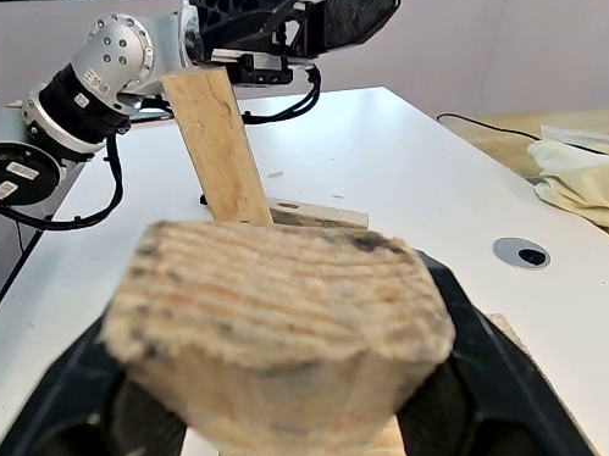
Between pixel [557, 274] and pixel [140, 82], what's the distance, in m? Roughly 0.448 metres.
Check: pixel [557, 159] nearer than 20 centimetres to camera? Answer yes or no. No.
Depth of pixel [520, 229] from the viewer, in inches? Roughly 18.9 inches.
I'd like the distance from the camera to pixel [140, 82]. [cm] Roughly 29.7 centimetres.
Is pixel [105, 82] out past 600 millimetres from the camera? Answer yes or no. No.
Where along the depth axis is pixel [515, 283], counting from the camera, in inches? Roughly 15.7 inches.
